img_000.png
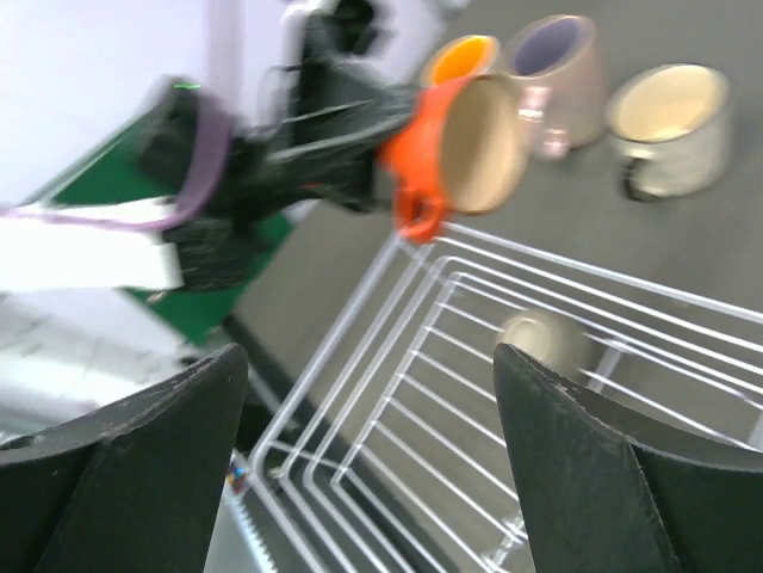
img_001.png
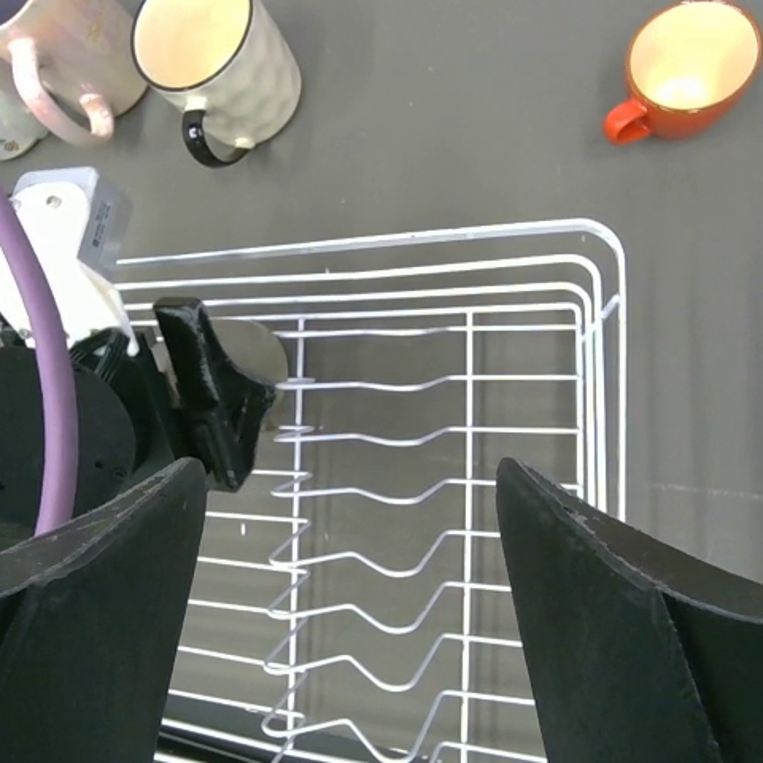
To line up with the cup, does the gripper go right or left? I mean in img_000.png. right
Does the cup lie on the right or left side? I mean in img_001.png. right
